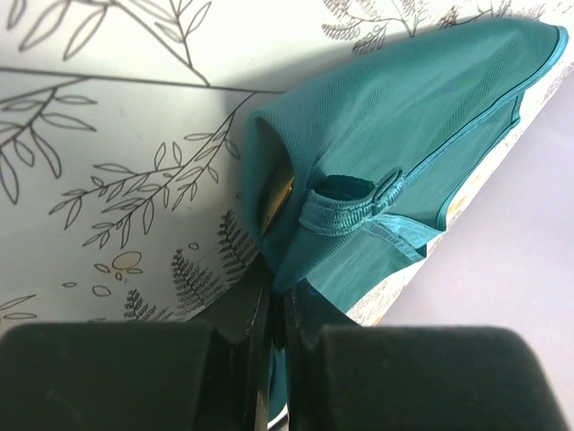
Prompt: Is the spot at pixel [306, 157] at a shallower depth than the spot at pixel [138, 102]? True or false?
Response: false

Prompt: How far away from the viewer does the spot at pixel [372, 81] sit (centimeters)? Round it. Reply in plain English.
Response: The camera is separated from the spot at pixel [372, 81] by 11 centimeters.

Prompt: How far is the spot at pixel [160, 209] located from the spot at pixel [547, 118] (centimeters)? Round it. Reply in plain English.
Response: The actual distance between the spot at pixel [160, 209] and the spot at pixel [547, 118] is close to 56 centimeters.

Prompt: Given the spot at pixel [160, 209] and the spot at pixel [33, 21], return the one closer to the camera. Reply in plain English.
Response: Comparing how far the spot at pixel [160, 209] and the spot at pixel [33, 21] are from the camera, the nearer is the spot at pixel [33, 21].

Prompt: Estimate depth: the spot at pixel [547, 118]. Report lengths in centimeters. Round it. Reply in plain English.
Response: In camera coordinates, the spot at pixel [547, 118] has a depth of 47 centimeters.

